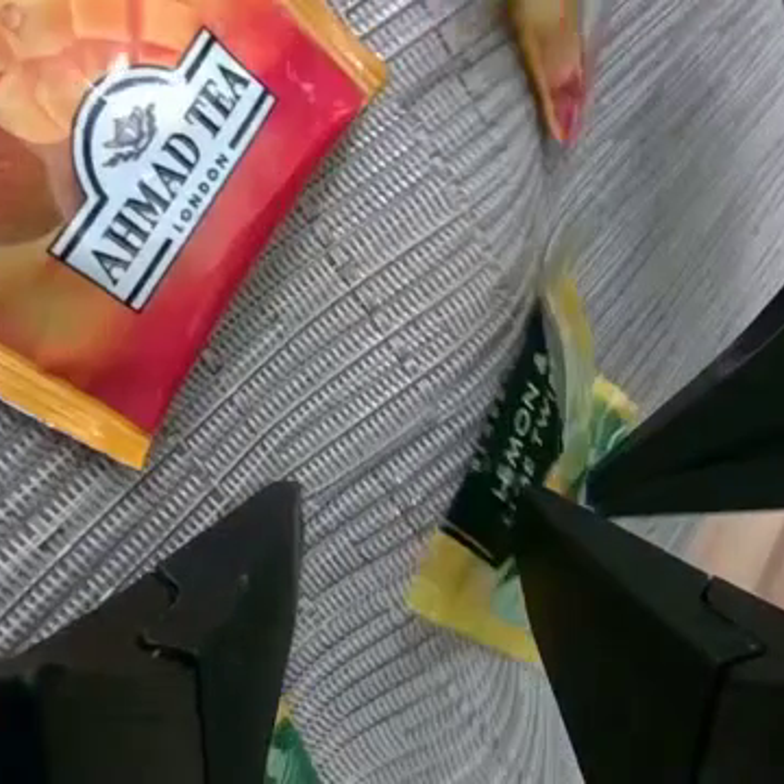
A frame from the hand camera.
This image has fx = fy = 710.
Is the fingertip distance to the red mango sachet seen at column 27, row 162 shorter than 6 cm?
a) Yes
b) No

b

